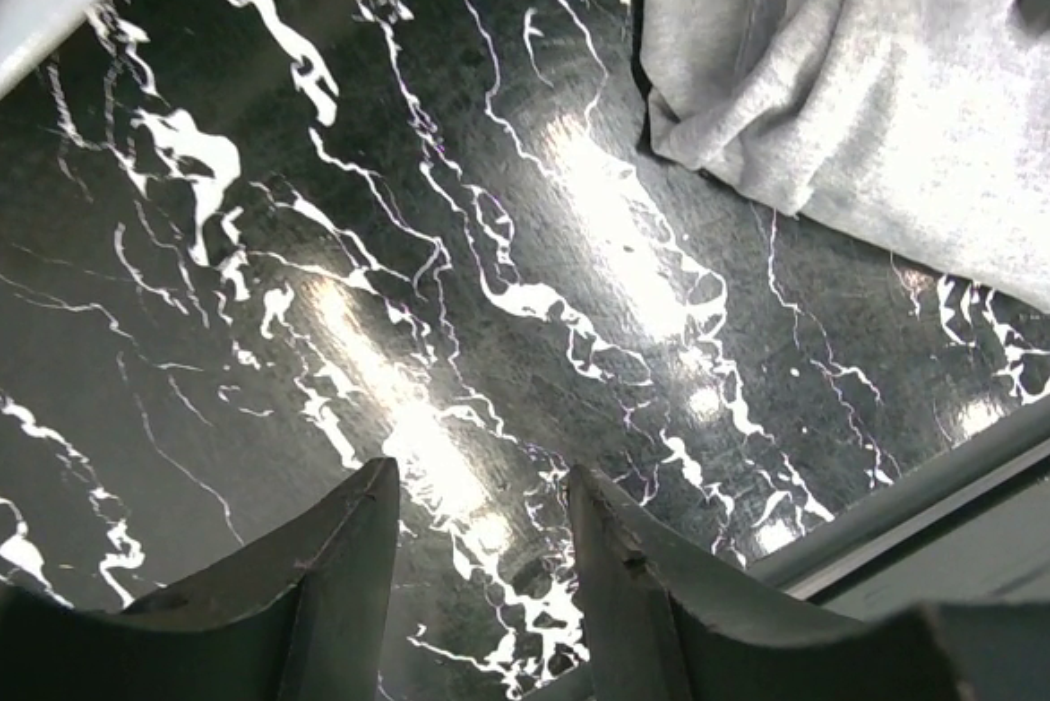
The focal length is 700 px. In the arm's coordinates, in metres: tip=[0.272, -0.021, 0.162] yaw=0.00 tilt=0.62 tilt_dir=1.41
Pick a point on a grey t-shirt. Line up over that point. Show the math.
Grey t-shirt: pixel (875, 97)
Spot straight below the gripper: (446, 345)
Offset right in the image ~ 0.141 m
Offset up in the image ~ 0.095 m
Image right, in the arm's axes = (cos(yaw), sin(yaw)) = (cos(0.00), sin(0.00)) = (1.000, 0.000)
Image up, in the arm's axes = (-sin(yaw), cos(yaw)) = (0.000, 1.000)
Move = offset right * image right + offset up * image up = 0.141 * (1.000, 0.000) + 0.095 * (0.000, 1.000) = (0.141, 0.095) m
Goal = tip + move = (0.272, -0.021) + (0.141, 0.095) = (0.413, 0.074) m
Distance to move = sqrt(0.141**2 + 0.095**2) = 0.170 m
Already lined up (within 0.02 m)? 0.170 >= 0.02, so no
